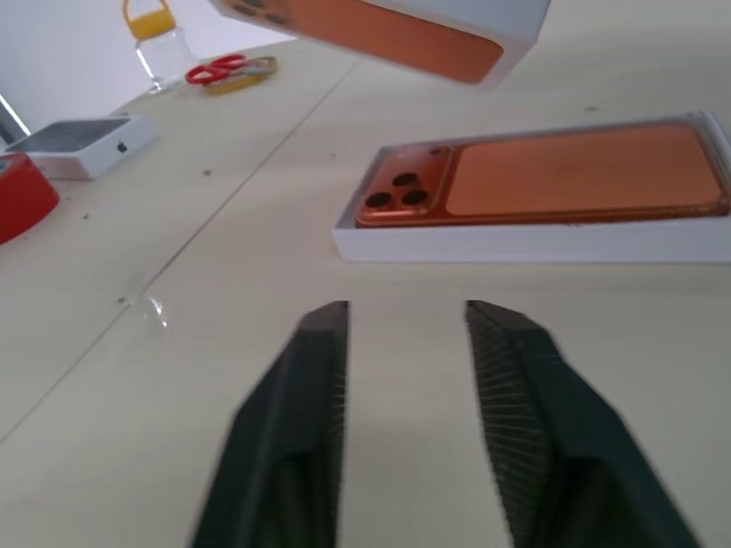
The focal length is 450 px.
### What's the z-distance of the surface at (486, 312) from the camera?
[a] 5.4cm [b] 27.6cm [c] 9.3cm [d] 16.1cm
[c]

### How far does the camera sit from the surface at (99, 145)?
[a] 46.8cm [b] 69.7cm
[a]

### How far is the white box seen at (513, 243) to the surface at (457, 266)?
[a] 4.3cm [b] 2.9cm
[b]

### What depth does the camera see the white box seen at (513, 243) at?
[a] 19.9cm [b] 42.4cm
[a]

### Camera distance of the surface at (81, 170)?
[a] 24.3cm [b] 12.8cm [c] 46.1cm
[c]

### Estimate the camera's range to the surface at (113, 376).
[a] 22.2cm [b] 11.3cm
[a]

